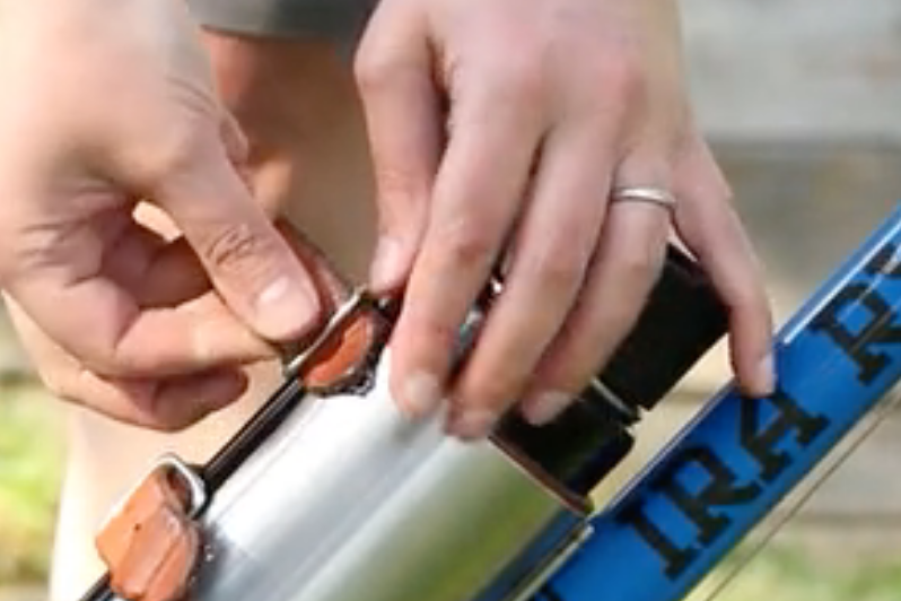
Lengthwise, the metal buckle near [324, 333] comes in at around 3.3 centimeters.
The actual distance between the metal buckle near [324, 333] and the black bottle lid near [667, 333] is close to 10.1 centimeters.
The metal buckle near [324, 333] has a depth from the camera of 107.2 centimeters.
